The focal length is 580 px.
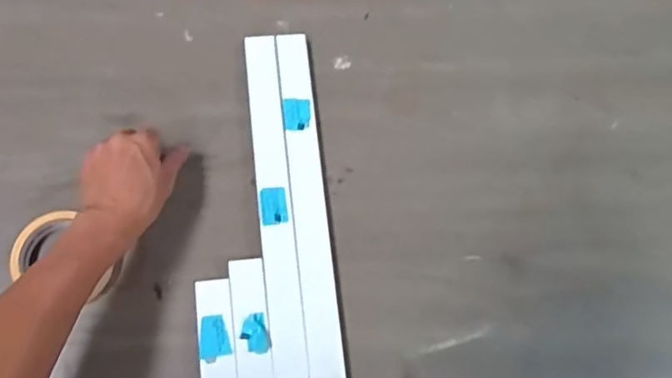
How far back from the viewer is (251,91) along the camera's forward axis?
659 millimetres

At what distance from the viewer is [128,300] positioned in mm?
572

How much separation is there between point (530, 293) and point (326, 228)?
0.218 metres

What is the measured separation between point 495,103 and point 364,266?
0.250 metres

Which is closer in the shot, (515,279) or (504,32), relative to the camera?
(515,279)

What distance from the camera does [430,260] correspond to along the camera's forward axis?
62.8cm

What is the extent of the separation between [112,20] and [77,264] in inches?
14.41

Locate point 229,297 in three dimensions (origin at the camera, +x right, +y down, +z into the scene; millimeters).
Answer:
(-106, 107, 566)

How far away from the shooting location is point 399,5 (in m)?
0.755

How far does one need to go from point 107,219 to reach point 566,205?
464 mm

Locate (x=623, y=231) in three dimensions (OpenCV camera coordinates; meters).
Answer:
(0.295, 0.046, 0.640)

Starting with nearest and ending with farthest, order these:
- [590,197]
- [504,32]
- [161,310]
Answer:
[161,310] < [590,197] < [504,32]

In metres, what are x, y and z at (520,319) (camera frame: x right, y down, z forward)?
(0.184, 0.132, 0.607)

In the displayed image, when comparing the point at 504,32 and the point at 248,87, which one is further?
the point at 504,32

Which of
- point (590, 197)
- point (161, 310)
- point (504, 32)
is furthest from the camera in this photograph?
point (504, 32)

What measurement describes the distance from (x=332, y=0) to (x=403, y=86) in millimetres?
144

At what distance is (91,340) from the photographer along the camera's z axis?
551 mm

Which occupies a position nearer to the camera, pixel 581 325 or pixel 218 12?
pixel 581 325

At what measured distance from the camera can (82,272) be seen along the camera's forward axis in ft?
1.492

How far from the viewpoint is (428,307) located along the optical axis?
0.610m

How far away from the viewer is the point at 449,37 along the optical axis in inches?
29.13

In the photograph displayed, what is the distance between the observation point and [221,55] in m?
0.685

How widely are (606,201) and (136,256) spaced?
1.639 feet
